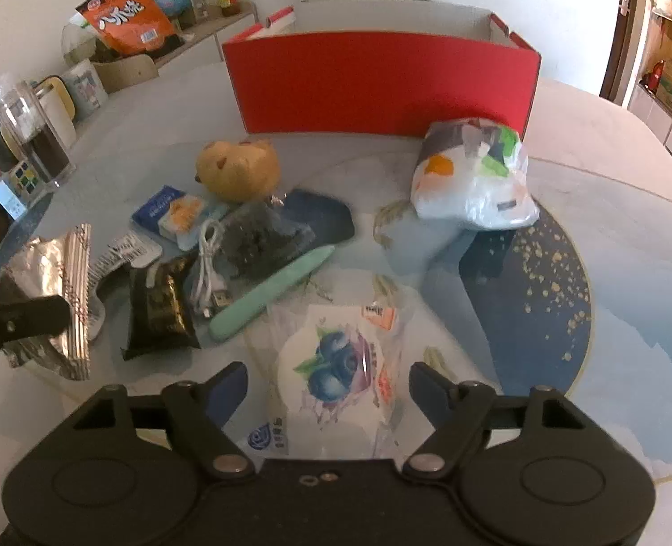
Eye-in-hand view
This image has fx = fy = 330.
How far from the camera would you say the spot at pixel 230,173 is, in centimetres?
21.9 centimetres.

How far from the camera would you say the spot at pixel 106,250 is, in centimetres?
24.7 centimetres.

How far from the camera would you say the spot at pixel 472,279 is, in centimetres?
19.8 centimetres.

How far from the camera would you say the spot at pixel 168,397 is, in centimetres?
7.8 centimetres.

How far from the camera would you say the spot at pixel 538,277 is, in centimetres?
19.5 centimetres.

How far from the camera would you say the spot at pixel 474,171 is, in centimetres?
19.2 centimetres.

